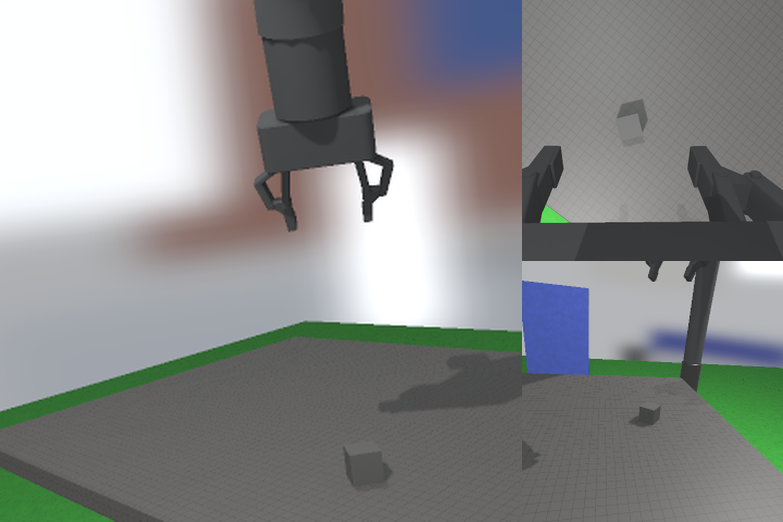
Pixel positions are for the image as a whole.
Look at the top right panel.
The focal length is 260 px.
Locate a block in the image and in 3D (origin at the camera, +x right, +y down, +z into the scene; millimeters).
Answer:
[629,126], at (-35, -5, 384)

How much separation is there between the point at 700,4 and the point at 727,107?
0.17 meters

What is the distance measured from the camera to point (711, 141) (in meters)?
0.43

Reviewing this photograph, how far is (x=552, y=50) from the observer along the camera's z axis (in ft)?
1.31

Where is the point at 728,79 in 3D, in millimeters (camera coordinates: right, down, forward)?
(123, -83, 431)

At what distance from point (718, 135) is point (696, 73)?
0.11 m

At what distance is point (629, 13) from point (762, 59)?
8.91 inches

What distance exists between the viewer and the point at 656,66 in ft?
1.37

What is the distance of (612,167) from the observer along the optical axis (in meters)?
0.42

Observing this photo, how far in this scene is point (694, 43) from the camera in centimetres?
42.3

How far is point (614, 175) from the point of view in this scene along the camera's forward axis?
419 millimetres

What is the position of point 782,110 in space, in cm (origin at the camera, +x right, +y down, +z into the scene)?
(21.3, -3.2, 44.3)

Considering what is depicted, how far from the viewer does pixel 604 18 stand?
407mm

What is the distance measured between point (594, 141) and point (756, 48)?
0.986 ft

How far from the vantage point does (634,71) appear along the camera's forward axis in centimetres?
41.5
